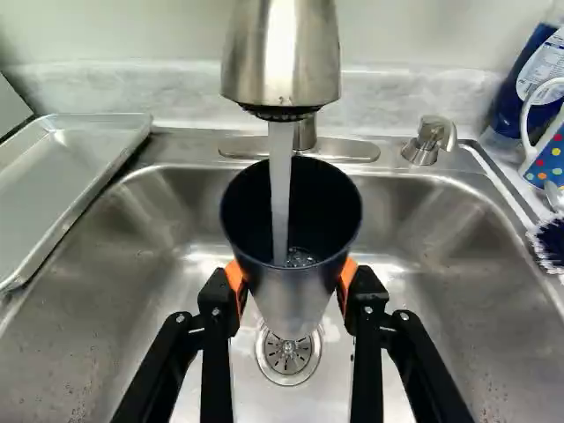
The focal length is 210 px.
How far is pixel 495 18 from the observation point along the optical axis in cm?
28.2

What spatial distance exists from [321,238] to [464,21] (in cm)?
39.9

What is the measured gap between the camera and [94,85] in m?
0.354

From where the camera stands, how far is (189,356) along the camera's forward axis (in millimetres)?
117

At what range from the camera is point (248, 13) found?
0.255 ft

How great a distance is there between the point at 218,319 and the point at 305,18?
14.4cm

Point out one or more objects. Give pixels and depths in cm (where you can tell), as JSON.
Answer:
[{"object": "bottle", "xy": [529, 79]}, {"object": "metal cup", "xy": [291, 296]}, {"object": "faucet", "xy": [281, 57], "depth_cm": 7.5}, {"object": "soap pump", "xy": [428, 141], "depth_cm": 30.7}, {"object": "shallow metal tray", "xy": [74, 181], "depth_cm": 29.3}]

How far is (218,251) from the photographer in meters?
0.442

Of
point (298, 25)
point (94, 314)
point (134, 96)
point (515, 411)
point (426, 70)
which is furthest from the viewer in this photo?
point (134, 96)

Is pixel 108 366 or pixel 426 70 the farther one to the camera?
pixel 426 70

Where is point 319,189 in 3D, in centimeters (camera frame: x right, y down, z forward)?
(1.8, -1.9, 12.8)

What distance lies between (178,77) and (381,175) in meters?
0.363

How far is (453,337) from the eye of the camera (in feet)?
1.041

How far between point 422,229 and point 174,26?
0.506 m

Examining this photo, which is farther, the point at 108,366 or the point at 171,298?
the point at 171,298

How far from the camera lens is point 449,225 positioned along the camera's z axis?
32.3 centimetres

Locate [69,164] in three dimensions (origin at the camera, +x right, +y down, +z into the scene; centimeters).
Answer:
(-34.7, -8.7, 32.3)

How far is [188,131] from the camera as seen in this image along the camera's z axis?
1.240ft
